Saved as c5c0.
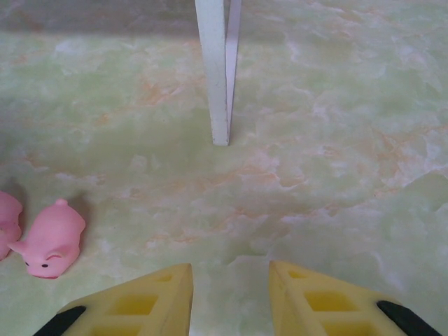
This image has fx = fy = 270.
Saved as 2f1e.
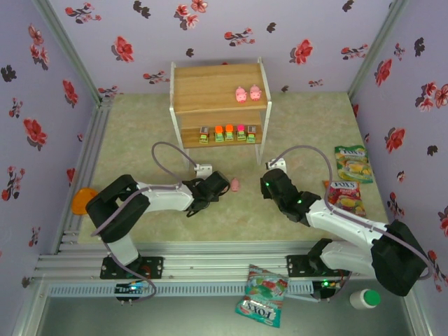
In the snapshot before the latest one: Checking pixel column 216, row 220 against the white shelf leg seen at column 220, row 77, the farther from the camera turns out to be pixel column 216, row 220.
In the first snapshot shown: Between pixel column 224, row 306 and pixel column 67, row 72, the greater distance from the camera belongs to pixel column 67, row 72.
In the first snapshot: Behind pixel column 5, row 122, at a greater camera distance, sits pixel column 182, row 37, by 4.3cm.
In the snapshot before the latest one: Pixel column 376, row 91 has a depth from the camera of 24.5cm.
